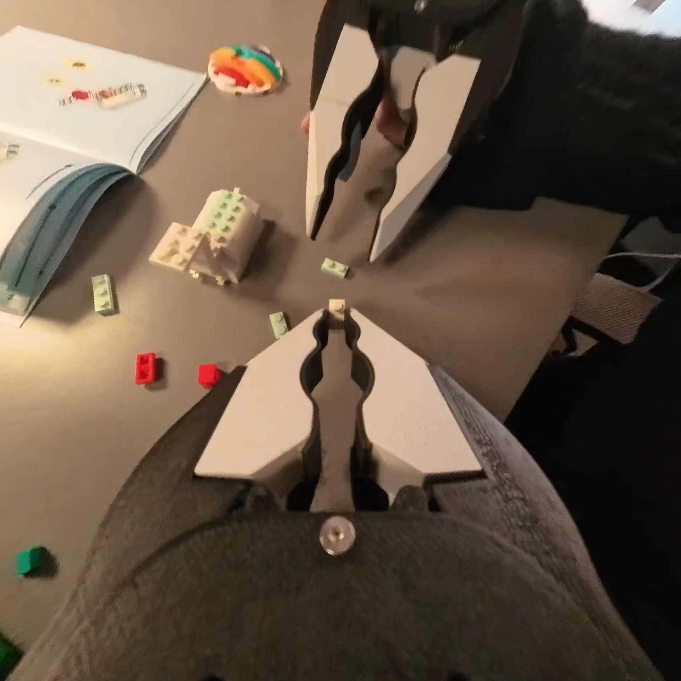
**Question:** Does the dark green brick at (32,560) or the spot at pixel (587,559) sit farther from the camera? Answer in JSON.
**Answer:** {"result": "dark green brick at (32,560)"}

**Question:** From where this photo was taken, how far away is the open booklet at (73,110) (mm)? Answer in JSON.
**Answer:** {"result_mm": 213}

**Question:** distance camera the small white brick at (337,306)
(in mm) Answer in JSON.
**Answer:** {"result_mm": 144}

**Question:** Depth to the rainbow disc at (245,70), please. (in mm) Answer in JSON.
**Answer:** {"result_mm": 242}

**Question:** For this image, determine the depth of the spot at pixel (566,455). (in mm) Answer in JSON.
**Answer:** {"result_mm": 171}

